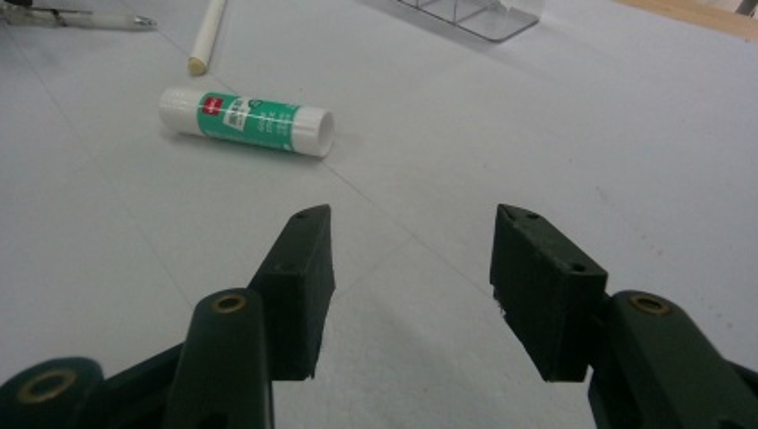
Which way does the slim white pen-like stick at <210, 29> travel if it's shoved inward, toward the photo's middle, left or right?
right
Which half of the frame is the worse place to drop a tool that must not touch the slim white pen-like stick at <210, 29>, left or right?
left
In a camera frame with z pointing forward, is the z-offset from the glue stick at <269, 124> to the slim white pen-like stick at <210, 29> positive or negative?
positive
